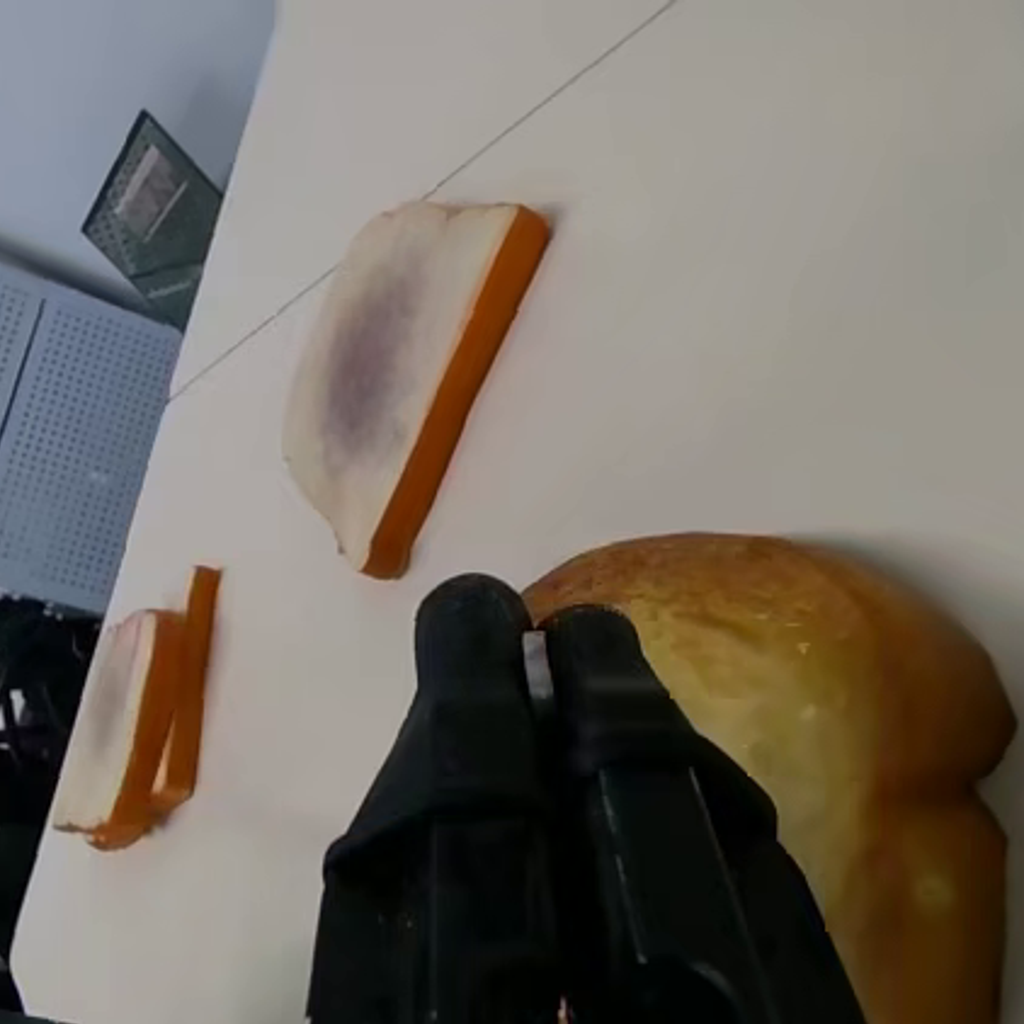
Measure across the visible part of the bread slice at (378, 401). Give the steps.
Real size ≈ 10.3 cm
Opposite edges: (328, 517), (464, 208)
Size in pixels = √((464 - 328)² + (517 - 208)²) = 338 px
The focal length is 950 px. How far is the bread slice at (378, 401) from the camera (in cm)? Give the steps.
Distance from the camera = focal length · real size / size in pixels = 950 · 10.3 / 338 = 28.9 cm
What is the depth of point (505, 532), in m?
0.23
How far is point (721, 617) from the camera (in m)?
0.13
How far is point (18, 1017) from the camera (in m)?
0.18
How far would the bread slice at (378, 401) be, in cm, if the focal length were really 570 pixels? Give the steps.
Distance from the camera = focal length · real size / size in pixels = 570 · 10.3 / 338 = 17.4 cm
